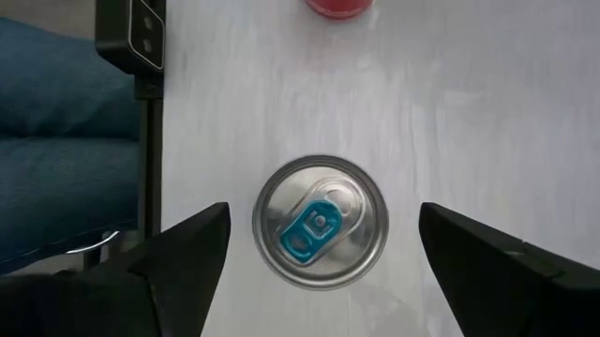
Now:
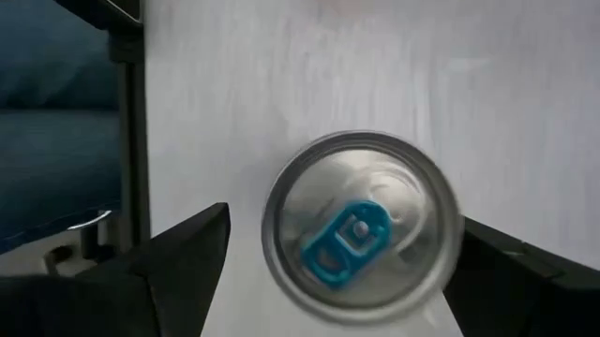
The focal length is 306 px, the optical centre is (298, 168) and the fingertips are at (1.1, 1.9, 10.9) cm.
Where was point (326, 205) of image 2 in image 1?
[296, 205]
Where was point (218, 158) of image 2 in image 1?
[222, 179]
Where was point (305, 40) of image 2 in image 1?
[294, 82]
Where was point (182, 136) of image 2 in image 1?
[192, 160]
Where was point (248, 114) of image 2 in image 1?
[248, 142]
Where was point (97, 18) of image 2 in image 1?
[126, 66]
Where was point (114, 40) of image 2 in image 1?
[139, 83]
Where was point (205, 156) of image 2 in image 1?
[211, 177]
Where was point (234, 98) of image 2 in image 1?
[236, 129]
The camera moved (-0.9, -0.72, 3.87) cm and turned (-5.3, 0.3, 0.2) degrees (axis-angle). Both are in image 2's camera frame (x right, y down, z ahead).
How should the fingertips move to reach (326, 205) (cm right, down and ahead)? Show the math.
Same point in image 1: (296, 205)
Lens distortion: small
Without the rotation = (296, 205) rotated by (5.3, -0.3, -0.2) degrees = (294, 177)
Shift in x = 294 − 326 = -32 px
Pixels from centre = 294 − 298 = -4 px
Depth = (focal length × move right − pixels from centre × move ahead) / shift = (306 × (-0.9) − (-4) × 3.87) / (-32) = (-275.4 − (-15.48)) / (-32) = -259.92 / (-32) = 8.1 cm
Right of the camera = (x − centre x) × depth / focal length = (326 − 298) × 8.1 / 306 = 0.7 cm
Down from the camera = (y − centre y) × depth / focal length = (205 − 168) × 8.1 / 306 = 1.0 cm
From the fingertips = (right, down, depth) − fingertips = (0.7, 1.0, 8.1) − (1.1, 1.9, 10.9) = (-0.4, -0.9, -2.8) cm
Between the fingers? maybe
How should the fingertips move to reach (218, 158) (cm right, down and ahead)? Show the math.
Same point in image 1: (222, 179)
Lens distortion: small
Without the rotation = (222, 179) rotated by (5.3, -0.3, -0.2) degrees = (220, 151)
Shift in y = 151 − 158 = -7 px, too small to triangulate
Estimated depth ≈ 21.8 cm
Right of the camera = (x − centre x) × depth / focal length = (218 − 298) × 21.8 / 306 = -5.7 cm
Down from the camera = (y − centre y) × depth / focal length = (158 − 168) × 21.8 / 306 = -0.7 cm
From the fingertips = (right, down, depth) − fingertips = (-5.7, -0.7, 21.8) − (1.1, 1.9, 10.9) = (-6.8, -2.6, 10.9) cm
Between the fingers? no
